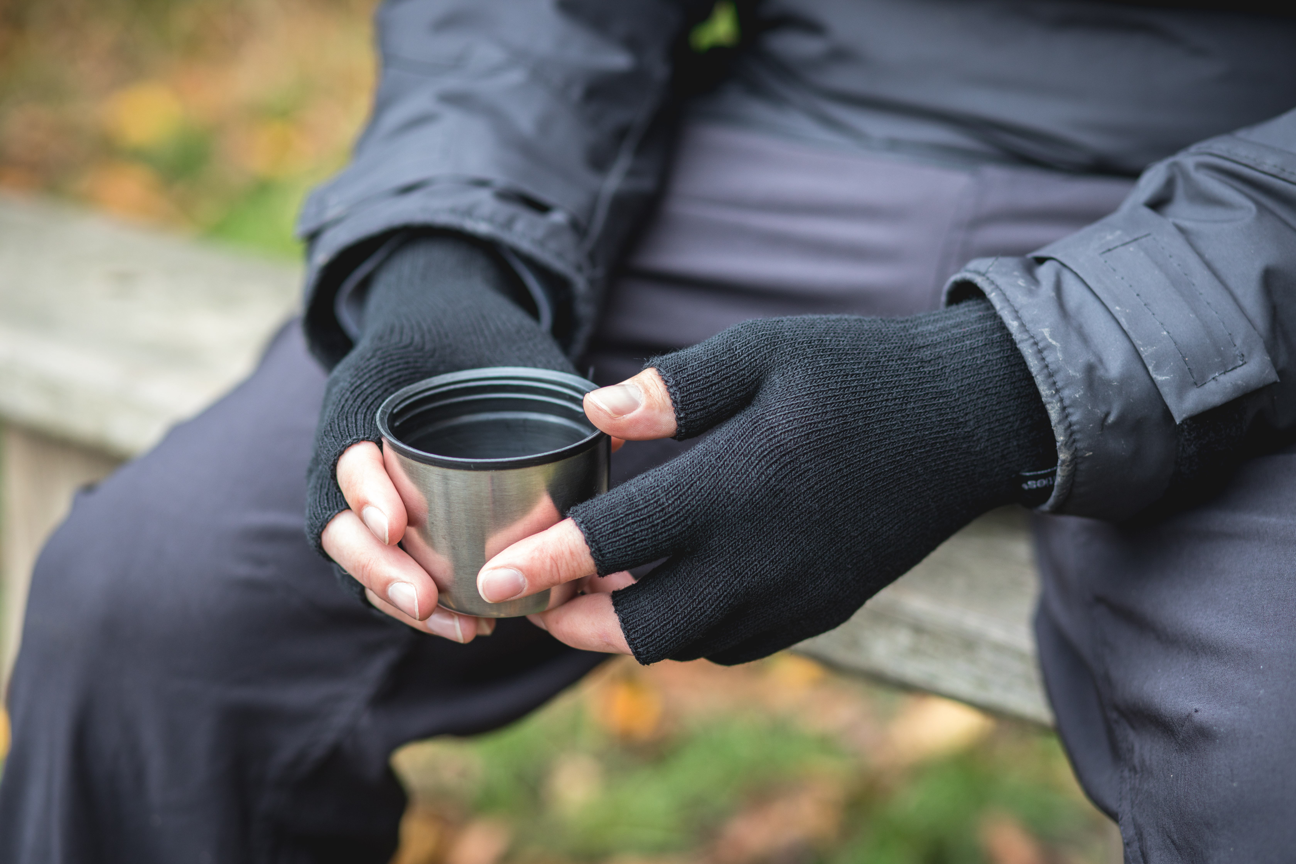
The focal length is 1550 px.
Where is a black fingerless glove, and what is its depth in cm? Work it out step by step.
Pixel: (817, 474)
Edges: (614, 595), (1019, 354)
Size in pixels = √((1019 − 614)² + (595 − 354)²) = 471 px
Physical size ≈ 14.9 cm
Distance = focal length × physical size ÷ size in pixels = 1550 × 14.9 ÷ 471 = 49.0 cm
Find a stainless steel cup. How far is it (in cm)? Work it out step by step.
Pixel: (488, 470)
Edges: (433, 579), (539, 369)
Size in pixels = √((539 − 433)² + (579 − 369)²) = 235 px
Physical size ≈ 7.5 cm
Distance = focal length × physical size ÷ size in pixels = 1550 × 7.5 ÷ 235 = 49.5 cm
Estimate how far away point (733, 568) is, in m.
0.478
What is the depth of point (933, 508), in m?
0.510
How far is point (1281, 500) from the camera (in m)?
0.497
